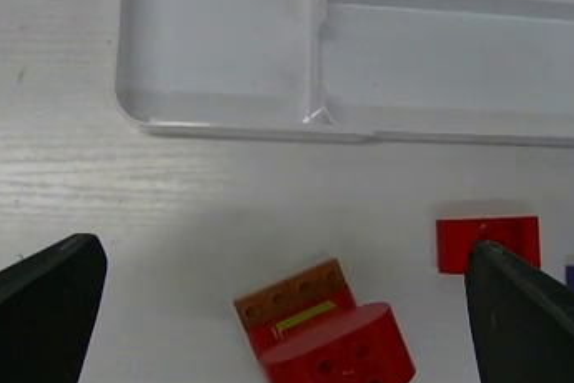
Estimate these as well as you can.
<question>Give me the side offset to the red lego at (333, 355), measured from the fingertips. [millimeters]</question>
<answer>Right by 18 millimeters</answer>
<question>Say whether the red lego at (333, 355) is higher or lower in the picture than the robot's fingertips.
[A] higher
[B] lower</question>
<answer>B</answer>
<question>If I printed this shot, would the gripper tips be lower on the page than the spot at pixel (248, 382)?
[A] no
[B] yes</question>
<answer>A</answer>
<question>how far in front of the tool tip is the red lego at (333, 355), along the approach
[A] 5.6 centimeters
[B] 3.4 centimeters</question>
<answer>B</answer>
